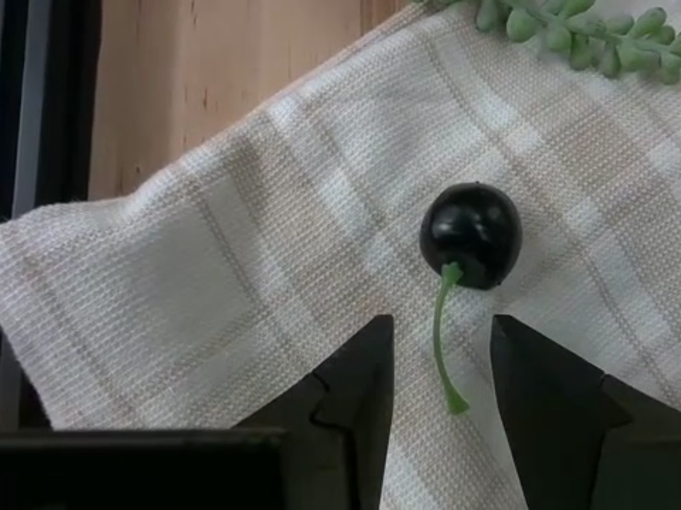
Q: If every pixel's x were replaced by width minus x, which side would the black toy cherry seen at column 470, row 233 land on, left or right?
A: left
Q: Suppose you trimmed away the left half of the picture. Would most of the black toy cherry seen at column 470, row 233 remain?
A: yes
